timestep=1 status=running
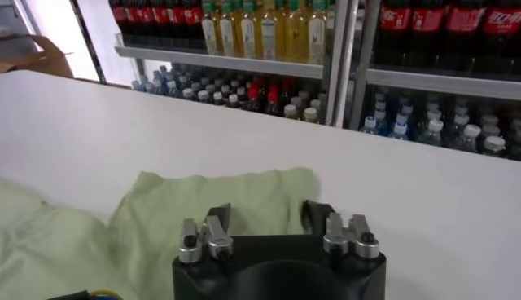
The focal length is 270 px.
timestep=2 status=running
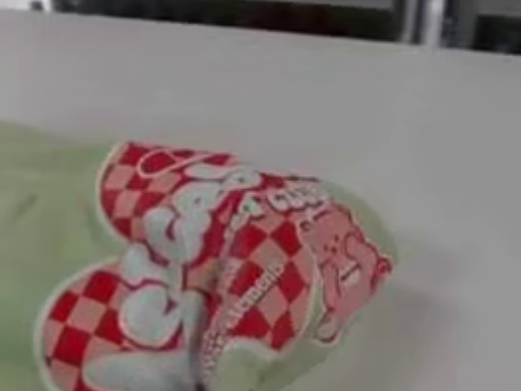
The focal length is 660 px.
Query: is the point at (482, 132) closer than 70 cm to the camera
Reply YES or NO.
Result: YES
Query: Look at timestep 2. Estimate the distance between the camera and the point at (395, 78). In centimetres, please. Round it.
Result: 50 cm
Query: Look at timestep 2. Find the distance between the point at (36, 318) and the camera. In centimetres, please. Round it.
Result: 26 cm
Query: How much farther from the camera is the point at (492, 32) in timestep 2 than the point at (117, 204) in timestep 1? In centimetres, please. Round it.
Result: 87 cm
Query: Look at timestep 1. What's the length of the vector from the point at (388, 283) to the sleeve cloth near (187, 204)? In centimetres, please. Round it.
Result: 17 cm
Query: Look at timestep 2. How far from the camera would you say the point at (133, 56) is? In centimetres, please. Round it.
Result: 56 cm
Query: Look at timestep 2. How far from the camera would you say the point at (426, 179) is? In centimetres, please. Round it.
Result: 38 cm
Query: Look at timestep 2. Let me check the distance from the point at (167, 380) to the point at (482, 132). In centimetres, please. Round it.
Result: 28 cm
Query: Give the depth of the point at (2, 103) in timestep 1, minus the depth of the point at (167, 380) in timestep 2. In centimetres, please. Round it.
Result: 24 cm
